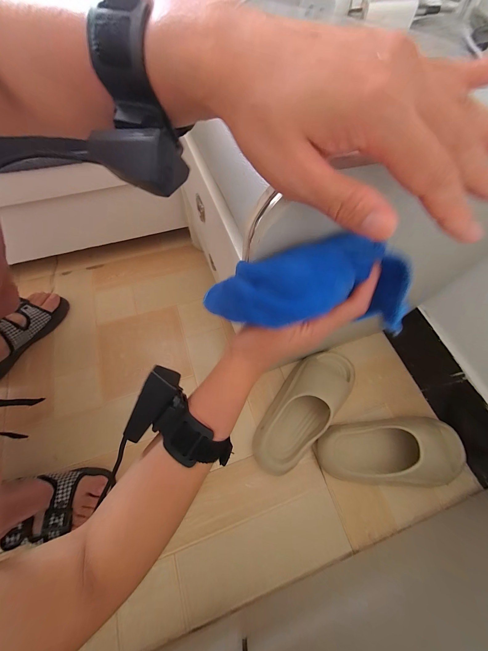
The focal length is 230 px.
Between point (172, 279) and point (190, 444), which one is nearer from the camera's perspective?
point (190, 444)

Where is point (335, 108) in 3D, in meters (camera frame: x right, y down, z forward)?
(0.039, -0.093, 0.101)

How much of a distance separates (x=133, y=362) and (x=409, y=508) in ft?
2.091

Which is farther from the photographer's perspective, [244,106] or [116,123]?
[116,123]

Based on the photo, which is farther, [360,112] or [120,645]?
[120,645]

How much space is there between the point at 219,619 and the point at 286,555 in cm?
12.7

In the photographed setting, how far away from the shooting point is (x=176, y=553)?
1.333ft

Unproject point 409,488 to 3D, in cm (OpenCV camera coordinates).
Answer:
(32.6, 32.2, 46.4)

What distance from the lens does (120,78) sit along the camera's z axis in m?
0.136

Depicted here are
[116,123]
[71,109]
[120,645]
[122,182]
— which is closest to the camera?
[116,123]

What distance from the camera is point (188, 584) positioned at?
0.381 metres

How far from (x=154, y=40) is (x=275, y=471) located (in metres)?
0.543

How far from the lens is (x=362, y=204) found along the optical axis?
118 millimetres

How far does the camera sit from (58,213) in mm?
506

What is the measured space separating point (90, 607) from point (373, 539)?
0.468 metres

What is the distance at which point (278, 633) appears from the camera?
12.51 inches

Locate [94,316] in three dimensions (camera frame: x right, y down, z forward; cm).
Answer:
(-38.0, -2.3, 59.6)

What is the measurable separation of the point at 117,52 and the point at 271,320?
0.174 metres

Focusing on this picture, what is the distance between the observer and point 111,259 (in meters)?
0.676

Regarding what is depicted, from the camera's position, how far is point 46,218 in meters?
0.503

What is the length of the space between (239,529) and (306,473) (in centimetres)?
15.7

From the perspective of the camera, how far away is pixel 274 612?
35.0 centimetres

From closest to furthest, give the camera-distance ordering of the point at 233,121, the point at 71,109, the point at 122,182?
the point at 233,121 < the point at 71,109 < the point at 122,182
